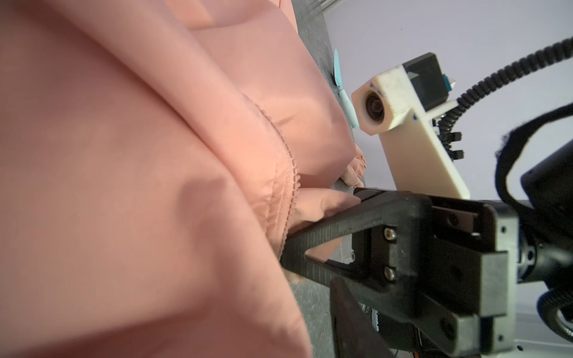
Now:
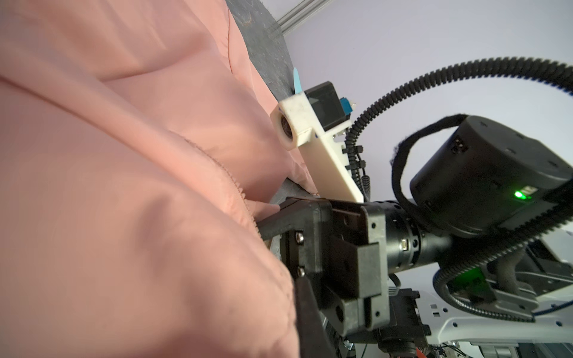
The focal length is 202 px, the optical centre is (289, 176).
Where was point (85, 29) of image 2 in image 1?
out of view
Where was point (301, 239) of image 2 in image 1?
[392, 236]
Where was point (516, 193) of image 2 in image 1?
out of view
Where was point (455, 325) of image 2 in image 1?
[520, 348]
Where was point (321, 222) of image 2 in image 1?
[419, 219]
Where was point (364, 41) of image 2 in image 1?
[415, 21]
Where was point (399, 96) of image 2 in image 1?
[527, 62]
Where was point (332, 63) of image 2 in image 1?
[375, 46]
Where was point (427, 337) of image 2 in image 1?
[482, 355]
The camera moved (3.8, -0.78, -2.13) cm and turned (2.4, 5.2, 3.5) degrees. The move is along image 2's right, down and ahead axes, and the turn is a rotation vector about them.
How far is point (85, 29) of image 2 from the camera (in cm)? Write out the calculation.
In image 1: out of view, so can't triangulate
Estimated depth ≈ 11.3 cm
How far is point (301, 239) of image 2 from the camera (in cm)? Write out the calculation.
In image 1: (392, 236)
Lens distortion: small
Without the rotation = (392, 236) rotated by (-2.4, -5.2, -3.5) degrees = (375, 237)
Shift in x = 375 - 301 = 74 px
Pixels from centre = 375 - 289 = 86 px
Depth = (focal length * move right - pixels from centre * move ahead) / shift = (202 * 3.8 - 86 * (-2.13)) / 74 = (767.6 - (-183.18)) / 74 = 950.78 / 74 = 12.8 cm
